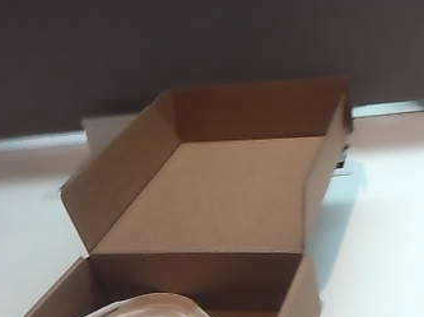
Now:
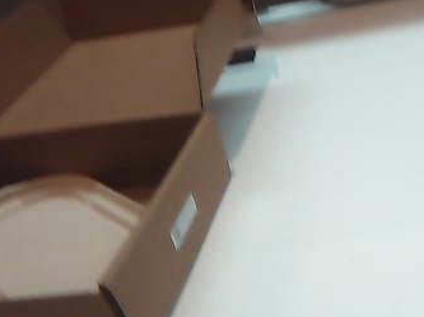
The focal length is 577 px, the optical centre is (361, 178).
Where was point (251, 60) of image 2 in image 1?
[341, 165]
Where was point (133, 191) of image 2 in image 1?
[225, 315]
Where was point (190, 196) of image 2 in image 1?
out of view
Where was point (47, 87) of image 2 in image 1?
[157, 195]
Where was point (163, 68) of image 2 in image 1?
[265, 189]
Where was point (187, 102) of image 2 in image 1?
[290, 241]
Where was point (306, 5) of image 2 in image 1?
[397, 105]
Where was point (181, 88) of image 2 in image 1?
[282, 217]
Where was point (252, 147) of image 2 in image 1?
[342, 275]
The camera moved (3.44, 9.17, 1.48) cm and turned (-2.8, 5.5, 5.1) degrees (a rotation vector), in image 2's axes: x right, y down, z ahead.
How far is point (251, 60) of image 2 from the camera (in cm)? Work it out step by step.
In image 1: (341, 165)
Lens distortion: small
Without the rotation = (341, 165) rotated by (2.8, -5.5, -5.1) degrees = (283, 141)
Shift in y = 141 − 60 = 81 px
Pixels from centre = 141 − 178 = -37 px
Depth = (focal length × move down − pixels from centre × move ahead) ÷ shift = (577 × 9.17 − (-37) × 1.48) ÷ 81 = (5291.09 − (-54.76)) ÷ 81 = 5345.85 ÷ 81 = 66.0 cm
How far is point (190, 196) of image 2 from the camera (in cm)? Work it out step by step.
In image 1: out of view, so can't triangulate
Depth ≈ 38.1 cm
